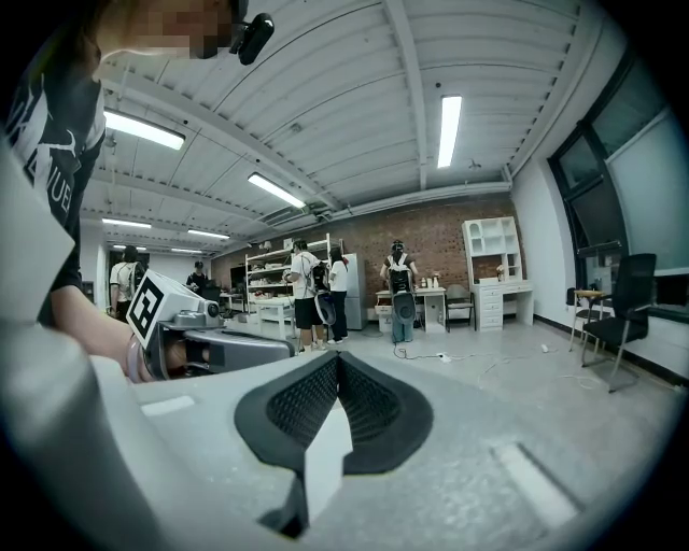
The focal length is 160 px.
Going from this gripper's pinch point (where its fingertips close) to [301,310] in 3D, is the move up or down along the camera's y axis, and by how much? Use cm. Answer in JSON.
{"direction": "down", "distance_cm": 41.7}

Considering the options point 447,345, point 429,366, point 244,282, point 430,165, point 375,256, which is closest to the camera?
point 429,366

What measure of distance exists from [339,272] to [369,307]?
125.8 centimetres

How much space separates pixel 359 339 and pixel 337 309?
618 mm

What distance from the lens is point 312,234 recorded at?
13.755 feet

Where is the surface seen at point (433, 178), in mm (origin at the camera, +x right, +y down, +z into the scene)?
(1795, -1846, 2686)

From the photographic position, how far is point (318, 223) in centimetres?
408.8

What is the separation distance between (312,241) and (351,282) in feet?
5.79

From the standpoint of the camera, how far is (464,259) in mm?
2704

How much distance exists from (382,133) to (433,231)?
2.06 m

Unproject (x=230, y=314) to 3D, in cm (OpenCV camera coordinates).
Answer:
(-370.2, 142.9, 475.0)

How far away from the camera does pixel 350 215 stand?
11.728ft

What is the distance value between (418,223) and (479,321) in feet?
7.05

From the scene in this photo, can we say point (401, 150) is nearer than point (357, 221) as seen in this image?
Yes

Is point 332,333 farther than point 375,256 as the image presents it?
No

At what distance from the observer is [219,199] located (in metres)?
2.80

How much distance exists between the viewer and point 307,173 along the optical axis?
2.53 meters

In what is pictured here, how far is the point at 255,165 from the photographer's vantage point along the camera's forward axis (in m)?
2.05

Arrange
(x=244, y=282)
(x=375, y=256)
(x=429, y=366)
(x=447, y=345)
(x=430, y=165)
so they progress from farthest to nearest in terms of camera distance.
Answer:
(x=244, y=282) → (x=375, y=256) → (x=430, y=165) → (x=447, y=345) → (x=429, y=366)

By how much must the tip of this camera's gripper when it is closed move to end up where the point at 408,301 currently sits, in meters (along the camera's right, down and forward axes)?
(0.959, 0.371, 2.096)

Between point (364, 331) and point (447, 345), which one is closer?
point (447, 345)

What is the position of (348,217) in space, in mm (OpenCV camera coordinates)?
(157, -1297, 3773)

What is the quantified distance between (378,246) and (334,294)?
1.54 m

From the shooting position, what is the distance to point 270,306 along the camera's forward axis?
83.75 inches

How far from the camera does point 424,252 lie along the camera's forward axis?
3041mm

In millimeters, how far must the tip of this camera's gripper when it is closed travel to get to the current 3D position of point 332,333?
2845

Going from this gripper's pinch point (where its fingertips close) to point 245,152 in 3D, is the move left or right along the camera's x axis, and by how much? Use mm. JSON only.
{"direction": "left", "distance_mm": 1333}
